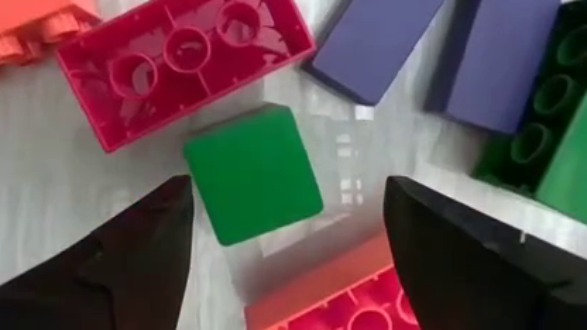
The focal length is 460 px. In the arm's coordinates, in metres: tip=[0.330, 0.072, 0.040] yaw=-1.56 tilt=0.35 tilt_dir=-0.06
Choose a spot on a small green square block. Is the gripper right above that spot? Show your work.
Small green square block: pixel (253, 174)
Where the gripper would land: (281, 191)
Gap right in the picture ≈ -0.008 m
Gap up in the picture ≈ 0.004 m
Picture right, in the arm's axes = (cos(yaw), sin(yaw)) = (cos(-1.56), sin(-1.56)) = (0.011, -1.000)
Picture up, in the arm's axes = (-sin(yaw), cos(yaw)) = (1.000, 0.011)
Move = gap right * picture right + gap up * picture up = -0.008 * (0.011, -1.000) + 0.004 * (1.000, 0.011) = (0.004, 0.008) m
New position = tip + move = (0.330, 0.072) + (0.004, 0.008) = (0.334, 0.080) m
Distance to move = sqrt(0.004^2 + 0.008^2) = 0.009 m
Lined up (within 0.02 m)? 0.009 < 0.02, so yes
